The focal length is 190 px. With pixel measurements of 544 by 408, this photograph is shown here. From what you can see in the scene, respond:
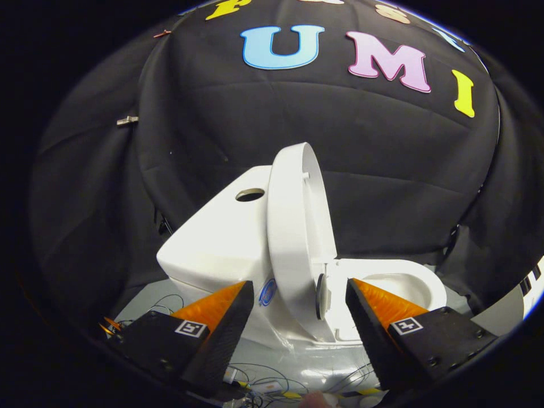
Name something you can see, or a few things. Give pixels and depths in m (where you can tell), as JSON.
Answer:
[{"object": "pale floor", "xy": [148, 300]}, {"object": "bowl", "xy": [403, 283], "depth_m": 0.457}, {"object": "raised toilet lid", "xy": [290, 226]}, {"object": "white toilet", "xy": [228, 243], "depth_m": 0.187}]

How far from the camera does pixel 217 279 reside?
0.151 meters

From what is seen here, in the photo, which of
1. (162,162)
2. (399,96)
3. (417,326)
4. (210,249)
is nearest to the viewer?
(417,326)

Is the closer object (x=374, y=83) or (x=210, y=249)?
(x=210, y=249)

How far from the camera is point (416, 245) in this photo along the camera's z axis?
31.27 inches

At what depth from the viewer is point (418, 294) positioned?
15.11 inches

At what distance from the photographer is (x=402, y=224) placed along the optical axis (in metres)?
0.746

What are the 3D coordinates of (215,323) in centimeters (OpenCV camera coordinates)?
(-3.7, 8.0, 8.4)

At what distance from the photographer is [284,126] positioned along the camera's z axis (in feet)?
2.040

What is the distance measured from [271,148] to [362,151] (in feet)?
1.145

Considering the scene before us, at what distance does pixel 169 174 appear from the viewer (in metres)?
0.774

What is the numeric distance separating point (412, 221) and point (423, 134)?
1.640 feet

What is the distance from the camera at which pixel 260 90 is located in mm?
561

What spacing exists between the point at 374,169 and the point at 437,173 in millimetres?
340

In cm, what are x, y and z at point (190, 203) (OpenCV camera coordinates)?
(-40.7, -0.5, 85.9)

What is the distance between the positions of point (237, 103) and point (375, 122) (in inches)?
20.63

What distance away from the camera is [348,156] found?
641mm

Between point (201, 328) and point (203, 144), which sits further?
point (203, 144)
